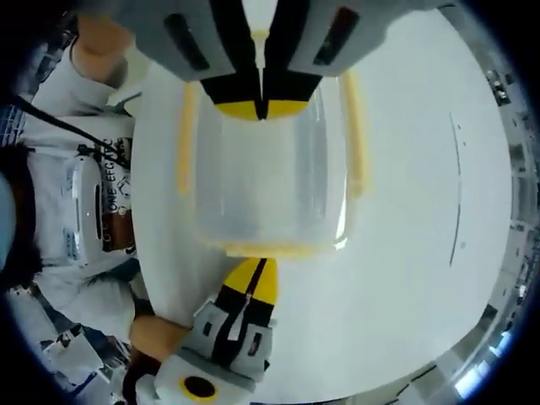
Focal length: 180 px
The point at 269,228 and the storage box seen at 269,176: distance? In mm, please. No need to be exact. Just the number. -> 59
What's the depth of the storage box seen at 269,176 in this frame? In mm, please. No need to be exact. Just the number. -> 201
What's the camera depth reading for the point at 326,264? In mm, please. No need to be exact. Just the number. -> 203
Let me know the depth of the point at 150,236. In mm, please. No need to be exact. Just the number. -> 222
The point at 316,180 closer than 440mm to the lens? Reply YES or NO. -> YES
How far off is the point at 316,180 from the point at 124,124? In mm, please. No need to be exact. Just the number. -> 334
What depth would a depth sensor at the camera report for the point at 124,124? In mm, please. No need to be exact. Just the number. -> 220
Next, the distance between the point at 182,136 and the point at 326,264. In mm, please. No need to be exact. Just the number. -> 249
